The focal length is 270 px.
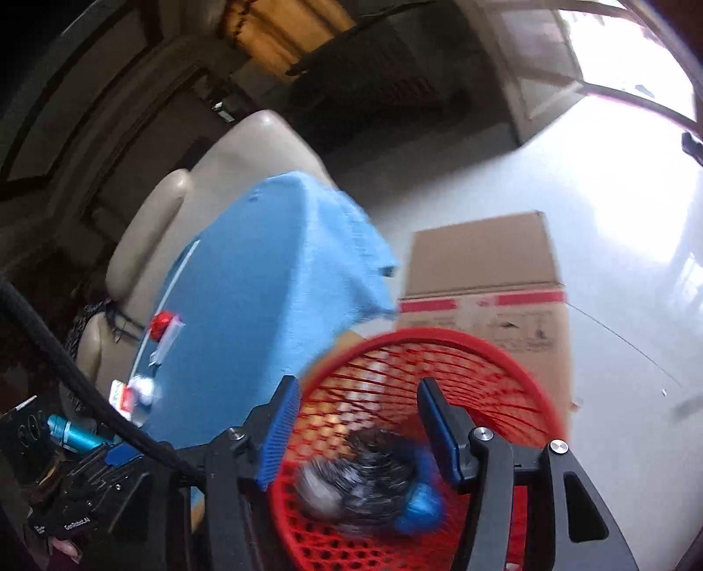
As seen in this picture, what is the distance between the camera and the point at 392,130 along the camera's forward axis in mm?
1785

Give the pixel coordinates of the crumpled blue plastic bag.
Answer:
[420, 505]

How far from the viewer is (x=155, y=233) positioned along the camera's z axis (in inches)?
26.96

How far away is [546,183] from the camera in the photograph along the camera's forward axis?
78.1 cm

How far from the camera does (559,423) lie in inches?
4.44

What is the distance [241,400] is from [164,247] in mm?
822

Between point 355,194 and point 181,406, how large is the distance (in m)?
1.544

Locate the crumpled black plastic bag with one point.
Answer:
(365, 479)

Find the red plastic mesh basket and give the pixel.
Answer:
(505,374)

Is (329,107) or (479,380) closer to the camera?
(479,380)

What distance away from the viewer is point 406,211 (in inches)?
47.09

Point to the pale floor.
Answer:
(615,246)

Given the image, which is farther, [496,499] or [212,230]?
[212,230]

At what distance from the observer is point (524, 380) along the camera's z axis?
13.9 cm

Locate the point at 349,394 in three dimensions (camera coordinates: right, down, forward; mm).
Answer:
(-6, 81, 250)

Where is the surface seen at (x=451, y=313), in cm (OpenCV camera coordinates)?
(12.5, 0.5, 33.8)

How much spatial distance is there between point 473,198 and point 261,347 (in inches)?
42.29

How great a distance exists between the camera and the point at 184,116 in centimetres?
281.7

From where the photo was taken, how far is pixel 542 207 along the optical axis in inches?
29.77

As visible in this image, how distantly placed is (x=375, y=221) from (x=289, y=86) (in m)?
3.616

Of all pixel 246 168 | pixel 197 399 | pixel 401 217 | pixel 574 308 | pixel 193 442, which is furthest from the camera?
pixel 401 217
